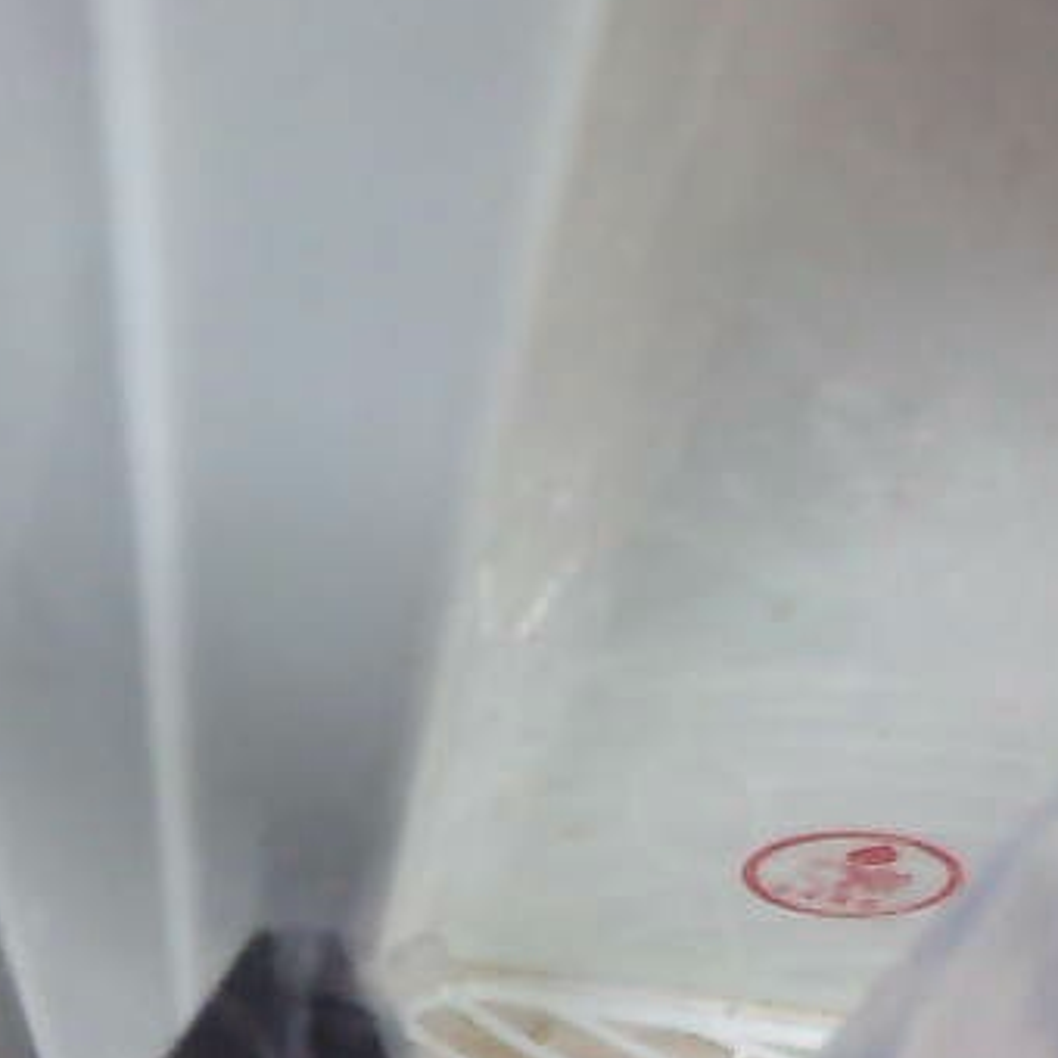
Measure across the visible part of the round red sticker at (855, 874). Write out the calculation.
Real size ≈ 2.6 cm
Opposite edges: (745, 868), (962, 880)
Size in pixels = √((962 − 745)² + (880 − 868)²) = 217 px
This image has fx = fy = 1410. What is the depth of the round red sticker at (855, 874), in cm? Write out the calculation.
Distance from the camera = focal length × real size / size in pixels = 1410 × 2.6 / 217 = 16.9 cm
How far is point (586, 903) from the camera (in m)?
0.185
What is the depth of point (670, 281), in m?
0.105
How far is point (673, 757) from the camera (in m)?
0.157
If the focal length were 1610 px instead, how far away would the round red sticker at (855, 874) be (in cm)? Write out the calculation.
Distance from the camera = focal length × real size / size in pixels = 1610 × 2.6 / 217 = 19.3 cm
